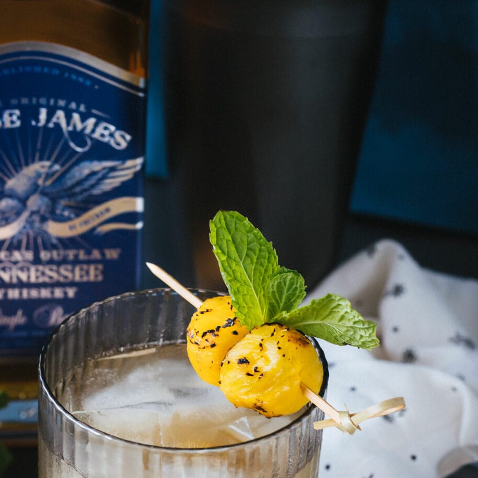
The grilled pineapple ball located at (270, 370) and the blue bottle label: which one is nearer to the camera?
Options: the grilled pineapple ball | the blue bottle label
the grilled pineapple ball

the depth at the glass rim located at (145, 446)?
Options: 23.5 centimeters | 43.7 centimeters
43.7 centimeters

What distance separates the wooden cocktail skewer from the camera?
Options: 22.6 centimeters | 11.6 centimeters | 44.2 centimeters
44.2 centimeters

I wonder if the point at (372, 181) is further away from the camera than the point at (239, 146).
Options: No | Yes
Yes

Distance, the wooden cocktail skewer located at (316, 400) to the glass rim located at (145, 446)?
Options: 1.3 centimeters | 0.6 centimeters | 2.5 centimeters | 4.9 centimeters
4.9 centimeters

